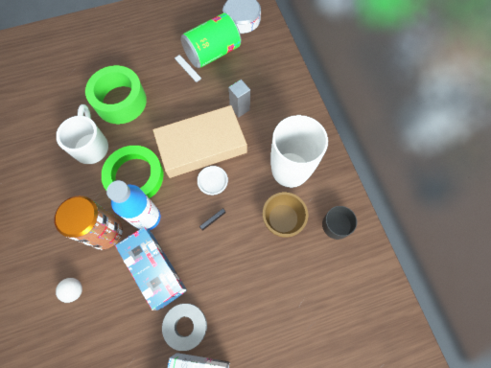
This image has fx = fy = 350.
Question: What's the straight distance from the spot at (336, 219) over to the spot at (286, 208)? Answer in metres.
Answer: 0.095

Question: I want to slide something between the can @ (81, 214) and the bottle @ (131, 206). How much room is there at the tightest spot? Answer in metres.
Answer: 0.019

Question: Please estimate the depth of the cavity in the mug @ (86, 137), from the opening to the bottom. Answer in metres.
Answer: 0.061

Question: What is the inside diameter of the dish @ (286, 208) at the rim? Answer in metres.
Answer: 0.072

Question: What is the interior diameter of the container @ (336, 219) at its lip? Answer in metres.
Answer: 0.052

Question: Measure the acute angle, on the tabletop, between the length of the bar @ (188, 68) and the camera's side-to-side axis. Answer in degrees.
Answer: 51

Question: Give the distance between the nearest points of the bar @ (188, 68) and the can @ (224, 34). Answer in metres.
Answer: 0.007

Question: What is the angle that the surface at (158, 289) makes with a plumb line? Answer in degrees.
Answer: 90

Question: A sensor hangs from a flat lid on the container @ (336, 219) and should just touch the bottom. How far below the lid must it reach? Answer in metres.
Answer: 0.033

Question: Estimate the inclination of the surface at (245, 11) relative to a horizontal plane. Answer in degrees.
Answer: 0

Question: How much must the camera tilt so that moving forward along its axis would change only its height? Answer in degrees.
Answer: 20

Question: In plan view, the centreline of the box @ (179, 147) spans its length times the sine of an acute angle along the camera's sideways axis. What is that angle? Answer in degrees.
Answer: 70

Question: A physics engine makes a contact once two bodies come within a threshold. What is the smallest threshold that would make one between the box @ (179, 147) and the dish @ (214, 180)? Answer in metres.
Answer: 0.007

